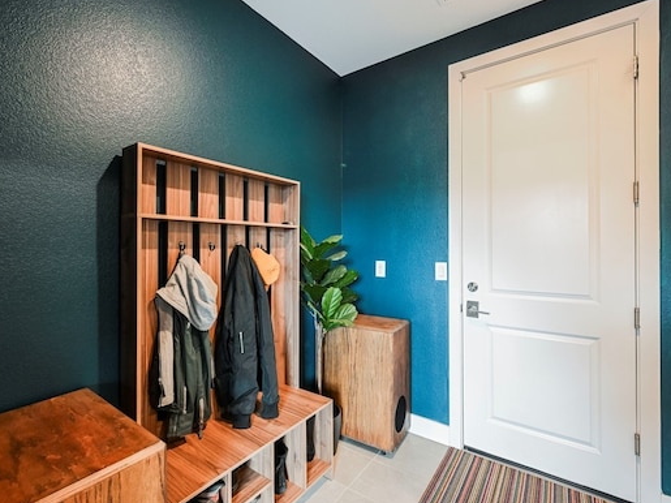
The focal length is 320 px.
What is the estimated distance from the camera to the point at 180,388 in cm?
135

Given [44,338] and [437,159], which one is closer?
[44,338]

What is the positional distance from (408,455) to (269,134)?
2.24 meters

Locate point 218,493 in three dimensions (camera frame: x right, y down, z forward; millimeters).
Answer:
(-466, 944, 1255)

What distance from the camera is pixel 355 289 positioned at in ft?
8.76

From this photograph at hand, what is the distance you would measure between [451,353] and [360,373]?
634mm

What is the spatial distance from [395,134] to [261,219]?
4.15ft

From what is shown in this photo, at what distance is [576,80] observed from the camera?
1877mm

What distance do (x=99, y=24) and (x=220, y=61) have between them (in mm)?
605

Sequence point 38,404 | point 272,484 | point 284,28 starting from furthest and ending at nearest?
point 284,28 → point 272,484 → point 38,404

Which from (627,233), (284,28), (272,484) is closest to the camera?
(272,484)

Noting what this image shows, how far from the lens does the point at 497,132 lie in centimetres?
210

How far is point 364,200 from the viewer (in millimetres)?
2611

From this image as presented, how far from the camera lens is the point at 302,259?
2.08m

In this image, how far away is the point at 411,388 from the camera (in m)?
2.41

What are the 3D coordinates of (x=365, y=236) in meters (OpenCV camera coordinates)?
(0.22, -0.12, 2.61)

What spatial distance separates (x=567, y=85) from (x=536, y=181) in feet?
1.77

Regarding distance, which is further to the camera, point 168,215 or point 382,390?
point 382,390

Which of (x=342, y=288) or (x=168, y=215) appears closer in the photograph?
(x=168, y=215)

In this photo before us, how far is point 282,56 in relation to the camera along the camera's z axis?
7.02ft

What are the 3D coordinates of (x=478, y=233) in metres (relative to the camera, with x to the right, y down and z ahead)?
(0.90, -0.12, 2.15)

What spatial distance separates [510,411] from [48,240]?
2.54 metres

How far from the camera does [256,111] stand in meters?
1.96
